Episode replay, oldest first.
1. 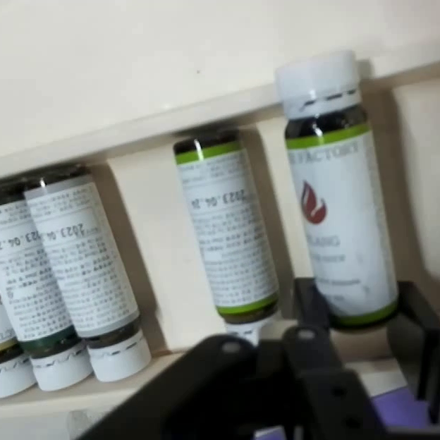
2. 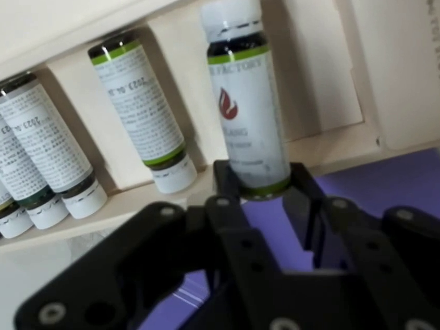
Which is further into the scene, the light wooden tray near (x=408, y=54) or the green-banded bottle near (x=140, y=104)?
In this photo, of the light wooden tray near (x=408, y=54) and the green-banded bottle near (x=140, y=104), the more distant one is the green-banded bottle.
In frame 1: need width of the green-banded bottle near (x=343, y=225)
To fit around the green-banded bottle near (x=343, y=225), the fingers should spread 2.4 centimetres.
